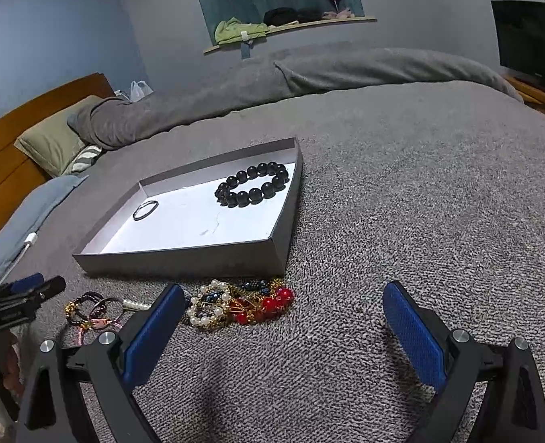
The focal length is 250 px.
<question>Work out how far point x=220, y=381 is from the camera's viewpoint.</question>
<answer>4.8 inches</answer>
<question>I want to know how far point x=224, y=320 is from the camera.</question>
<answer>6.5 inches</answer>
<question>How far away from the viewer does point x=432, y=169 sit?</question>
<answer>8.9 inches</answer>
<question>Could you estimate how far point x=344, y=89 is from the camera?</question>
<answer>24.8 inches</answer>
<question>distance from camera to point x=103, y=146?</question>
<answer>37.0 inches</answer>
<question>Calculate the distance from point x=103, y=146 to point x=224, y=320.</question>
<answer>46.4 inches</answer>
